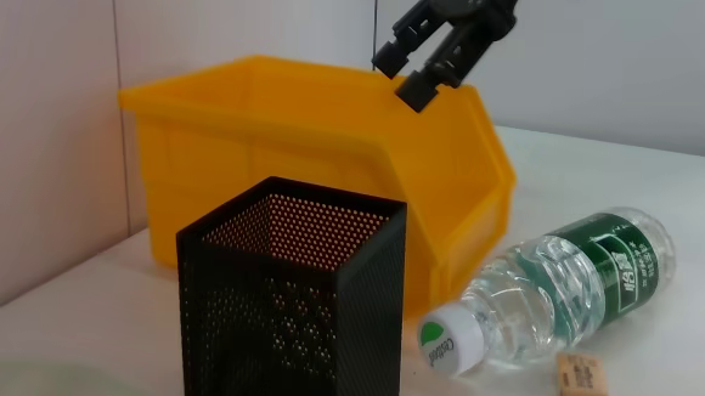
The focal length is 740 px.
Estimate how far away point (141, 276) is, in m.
0.476
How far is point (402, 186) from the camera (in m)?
0.375
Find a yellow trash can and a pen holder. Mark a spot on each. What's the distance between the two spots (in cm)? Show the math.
Yellow trash can: pixel (225, 128), depth ≈ 41.8 cm
Pen holder: pixel (289, 271), depth ≈ 27.2 cm
Gap in the image plane ≈ 7.5 cm
Depth gap = 41.8 − 27.2 = 14.6 cm
Total distance = √(gap in the image plane² + depth gap²) = √(7.5² + 14.6²) = 16.4 cm
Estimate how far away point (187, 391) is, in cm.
30.9
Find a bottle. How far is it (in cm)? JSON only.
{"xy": [560, 286], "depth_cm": 39.0}
